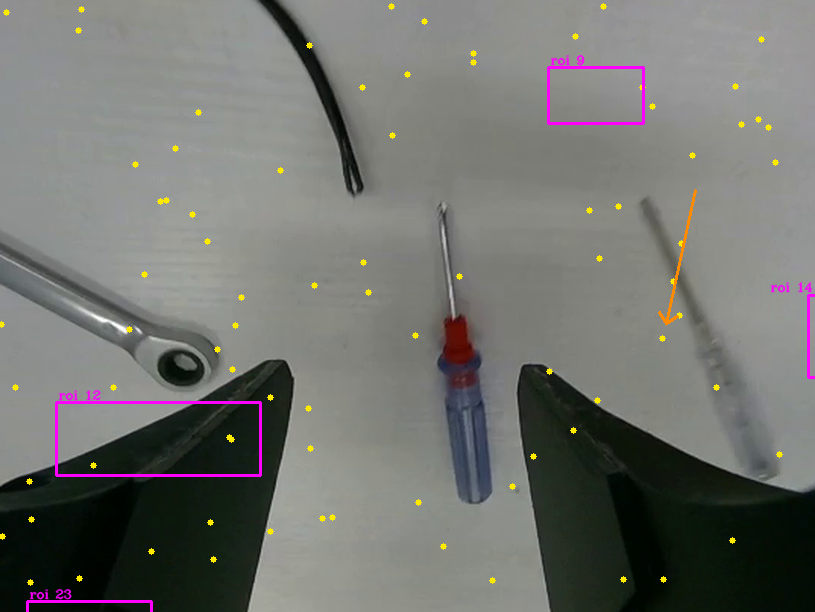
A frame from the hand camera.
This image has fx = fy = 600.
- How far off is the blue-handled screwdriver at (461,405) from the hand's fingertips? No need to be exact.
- My estimate: 90 mm.
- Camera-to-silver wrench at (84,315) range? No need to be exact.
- Close to 211 mm.
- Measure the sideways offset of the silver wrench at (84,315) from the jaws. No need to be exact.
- It's 117 mm to the left.
